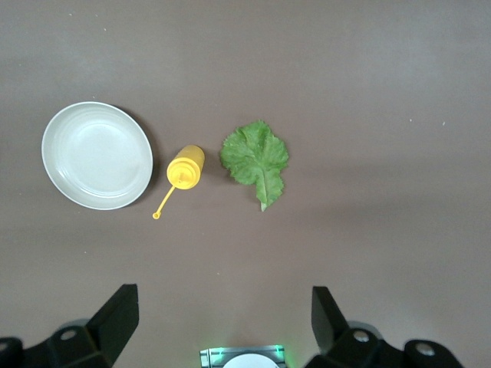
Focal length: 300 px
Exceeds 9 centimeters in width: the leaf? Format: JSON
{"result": true}

